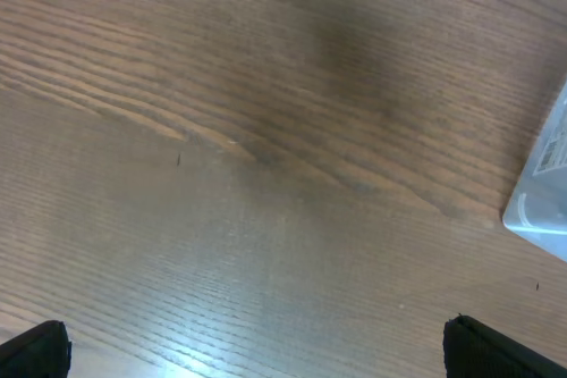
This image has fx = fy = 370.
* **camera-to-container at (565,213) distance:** 23.7 cm
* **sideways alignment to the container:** 19.3 cm right
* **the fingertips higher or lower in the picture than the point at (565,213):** lower
